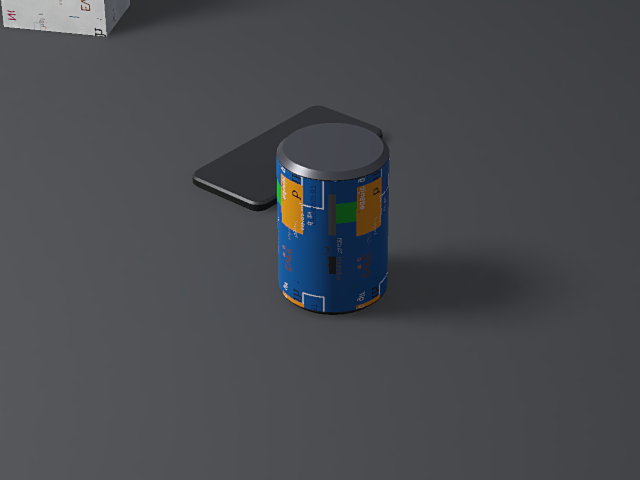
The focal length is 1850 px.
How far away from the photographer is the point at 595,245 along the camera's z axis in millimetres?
1310

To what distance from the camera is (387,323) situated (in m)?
1.228

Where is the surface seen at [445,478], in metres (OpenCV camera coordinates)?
(0.074, 0.141, 1.090)

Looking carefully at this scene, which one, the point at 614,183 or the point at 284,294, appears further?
the point at 614,183

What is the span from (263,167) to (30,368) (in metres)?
0.284

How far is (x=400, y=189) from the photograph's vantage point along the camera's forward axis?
1.378 m

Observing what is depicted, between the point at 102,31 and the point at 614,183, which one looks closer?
the point at 614,183

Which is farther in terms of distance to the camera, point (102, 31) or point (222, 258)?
point (102, 31)

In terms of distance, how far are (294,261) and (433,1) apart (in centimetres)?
51.1

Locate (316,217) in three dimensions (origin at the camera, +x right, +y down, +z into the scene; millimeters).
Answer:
(-2, -15, 1194)

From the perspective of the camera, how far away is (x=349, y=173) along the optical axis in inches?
46.46

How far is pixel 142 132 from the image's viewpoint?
145.6cm

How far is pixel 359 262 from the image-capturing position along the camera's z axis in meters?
1.215

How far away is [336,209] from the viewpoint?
1189 mm

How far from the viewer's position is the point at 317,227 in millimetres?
1198

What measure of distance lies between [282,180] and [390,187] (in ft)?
0.641

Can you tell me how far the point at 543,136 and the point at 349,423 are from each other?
1.308ft
